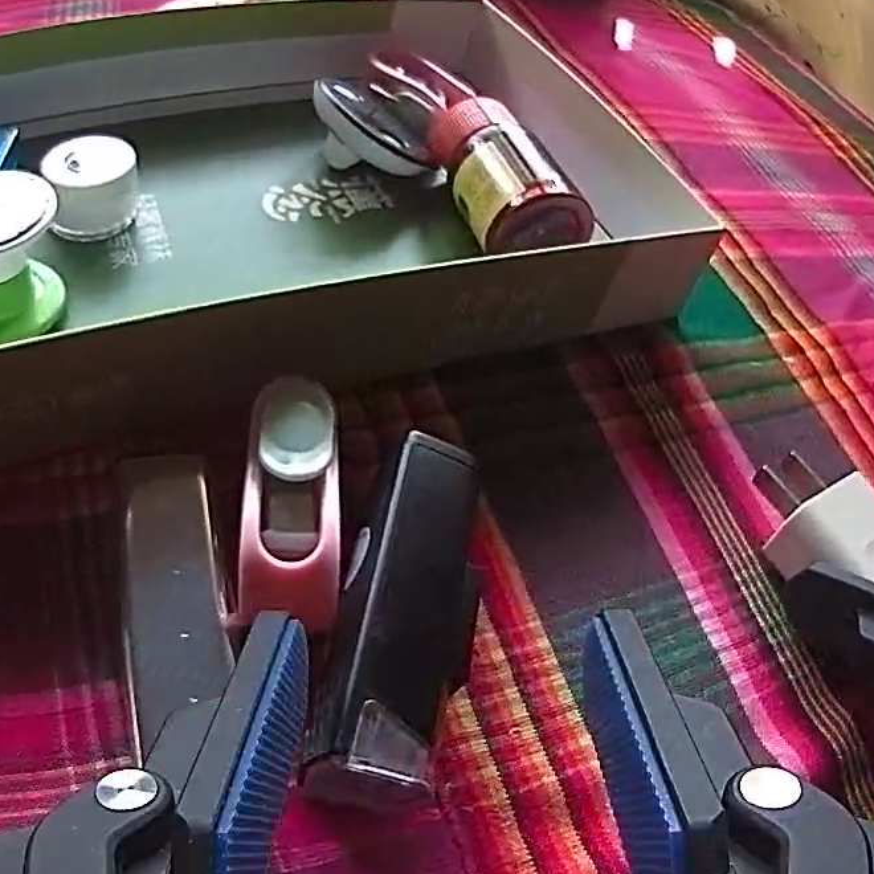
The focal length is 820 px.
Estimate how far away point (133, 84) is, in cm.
24.8
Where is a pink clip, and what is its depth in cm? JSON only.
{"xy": [290, 481], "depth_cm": 15.1}
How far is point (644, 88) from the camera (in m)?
0.35
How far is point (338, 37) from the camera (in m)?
0.27
